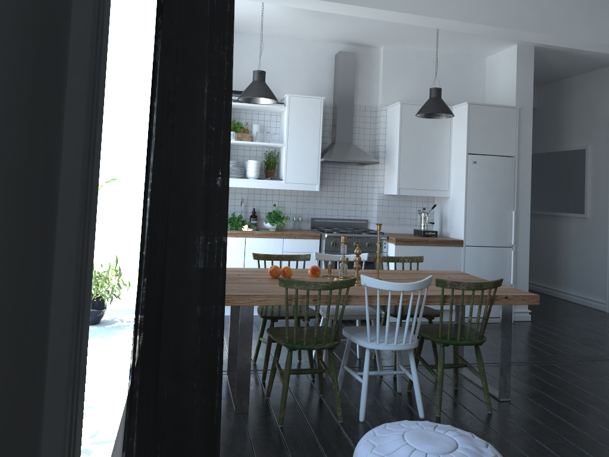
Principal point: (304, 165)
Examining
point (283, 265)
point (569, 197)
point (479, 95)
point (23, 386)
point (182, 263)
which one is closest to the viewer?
point (182, 263)

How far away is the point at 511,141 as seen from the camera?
5.79 metres

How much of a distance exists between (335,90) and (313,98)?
1.53 ft

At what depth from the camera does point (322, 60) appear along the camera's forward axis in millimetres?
6219

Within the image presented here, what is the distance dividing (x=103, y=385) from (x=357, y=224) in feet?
16.3

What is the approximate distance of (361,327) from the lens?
11.3ft

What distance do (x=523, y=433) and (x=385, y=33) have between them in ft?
13.5

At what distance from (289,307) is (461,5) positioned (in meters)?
2.70

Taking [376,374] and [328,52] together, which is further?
[328,52]

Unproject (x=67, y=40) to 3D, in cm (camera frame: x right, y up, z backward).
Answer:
(-28, 15, -63)

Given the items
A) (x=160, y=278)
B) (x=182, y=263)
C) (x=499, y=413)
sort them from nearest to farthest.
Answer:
(x=160, y=278) < (x=182, y=263) < (x=499, y=413)

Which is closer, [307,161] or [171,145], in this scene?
[171,145]

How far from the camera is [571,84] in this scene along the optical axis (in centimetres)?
735

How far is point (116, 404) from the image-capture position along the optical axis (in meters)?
1.27

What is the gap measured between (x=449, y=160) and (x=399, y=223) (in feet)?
3.07

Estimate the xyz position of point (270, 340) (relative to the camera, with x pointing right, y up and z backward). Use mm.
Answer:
(-238, -1210, -3643)

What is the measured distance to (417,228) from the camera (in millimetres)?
6243

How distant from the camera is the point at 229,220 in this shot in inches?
219

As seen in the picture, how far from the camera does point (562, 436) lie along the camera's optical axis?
296cm

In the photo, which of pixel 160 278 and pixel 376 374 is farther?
pixel 376 374

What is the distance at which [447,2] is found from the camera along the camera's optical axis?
4.12m

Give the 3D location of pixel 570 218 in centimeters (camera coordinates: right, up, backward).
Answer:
(366, -72, -723)

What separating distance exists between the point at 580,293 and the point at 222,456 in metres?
5.99
